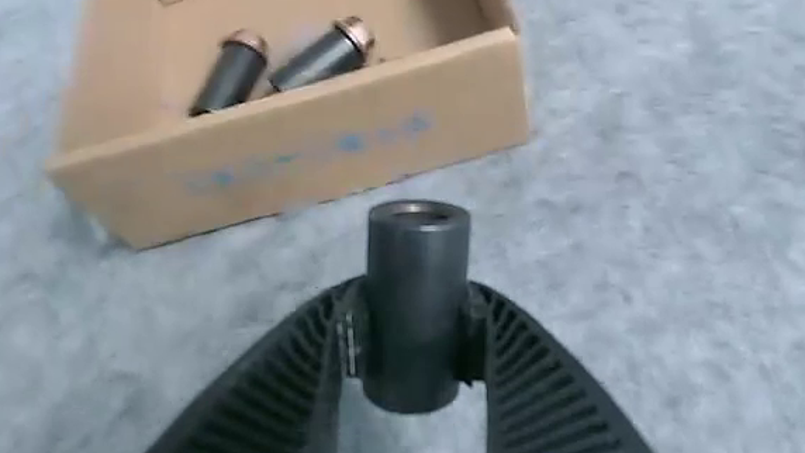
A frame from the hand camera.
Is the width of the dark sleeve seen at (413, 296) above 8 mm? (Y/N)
Y
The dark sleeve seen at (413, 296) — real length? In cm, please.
3.8
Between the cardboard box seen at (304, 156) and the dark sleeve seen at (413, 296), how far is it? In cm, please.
11.1
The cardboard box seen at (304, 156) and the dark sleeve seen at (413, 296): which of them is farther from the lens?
cardboard box
